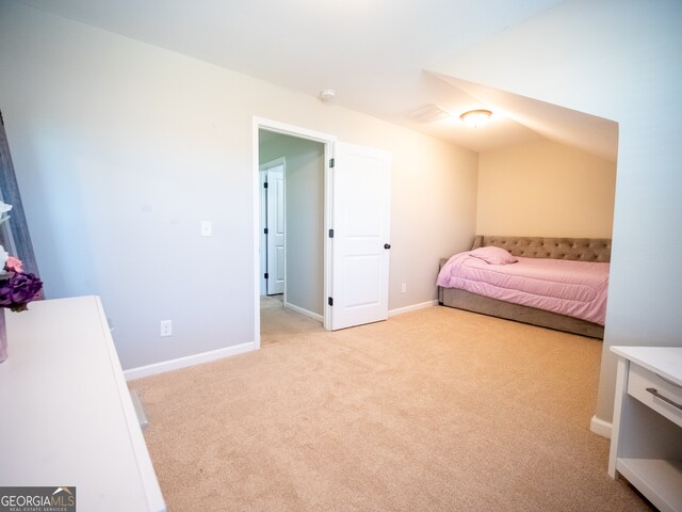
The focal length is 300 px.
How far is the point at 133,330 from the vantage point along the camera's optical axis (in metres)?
2.12

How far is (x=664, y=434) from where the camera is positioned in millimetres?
1288

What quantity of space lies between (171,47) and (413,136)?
2775mm

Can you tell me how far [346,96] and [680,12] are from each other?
219cm

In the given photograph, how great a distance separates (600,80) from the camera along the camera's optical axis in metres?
1.51

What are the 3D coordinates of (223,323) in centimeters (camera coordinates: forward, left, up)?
(252, 100, -58)

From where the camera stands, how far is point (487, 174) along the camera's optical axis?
4.91m

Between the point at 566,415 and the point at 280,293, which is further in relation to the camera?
the point at 280,293

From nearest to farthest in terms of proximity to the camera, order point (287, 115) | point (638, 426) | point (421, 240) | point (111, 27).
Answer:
point (638, 426)
point (111, 27)
point (287, 115)
point (421, 240)

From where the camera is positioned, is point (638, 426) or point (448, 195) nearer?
point (638, 426)

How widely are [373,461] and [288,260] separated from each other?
301 centimetres

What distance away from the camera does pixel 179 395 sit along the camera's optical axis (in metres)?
1.93

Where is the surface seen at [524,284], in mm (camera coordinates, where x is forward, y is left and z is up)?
(3426, -2128, -327)

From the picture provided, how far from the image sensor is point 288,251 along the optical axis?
4.11 m

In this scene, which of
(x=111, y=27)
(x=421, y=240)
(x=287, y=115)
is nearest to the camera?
(x=111, y=27)

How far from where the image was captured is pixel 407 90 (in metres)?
2.72

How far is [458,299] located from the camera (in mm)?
4117

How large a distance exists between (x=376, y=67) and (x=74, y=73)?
2054mm

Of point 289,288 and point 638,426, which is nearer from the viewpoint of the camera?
point 638,426

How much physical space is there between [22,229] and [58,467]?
1823mm

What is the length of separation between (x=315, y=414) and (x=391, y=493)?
2.07ft

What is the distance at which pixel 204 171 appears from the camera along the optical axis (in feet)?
7.67

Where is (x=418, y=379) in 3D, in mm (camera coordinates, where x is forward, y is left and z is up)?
(2164, -565, -900)
